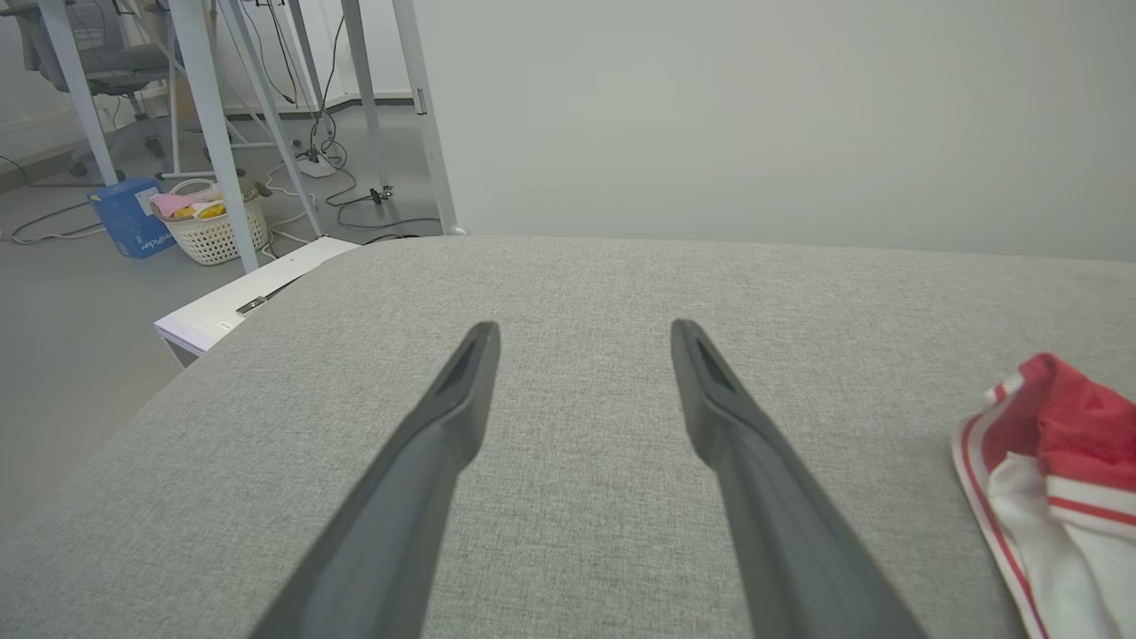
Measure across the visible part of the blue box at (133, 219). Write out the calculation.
Actual size ≈ 22.3 cm
Edges: (120, 182), (147, 256)
Apparent size = sqrt((147 - 120)^2 + (256 - 182)^2) = 79 px
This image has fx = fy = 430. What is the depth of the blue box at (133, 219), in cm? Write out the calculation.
Depth = focal length * actual size / apparent size = 430 * 22.3 / 79 = 121.4 cm
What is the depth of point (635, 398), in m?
0.241
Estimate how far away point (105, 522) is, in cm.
20.1
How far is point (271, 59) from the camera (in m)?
2.195
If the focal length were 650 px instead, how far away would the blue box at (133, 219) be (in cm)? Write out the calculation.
Depth = focal length * actual size / apparent size = 650 * 22.3 / 79 = 183.5 cm
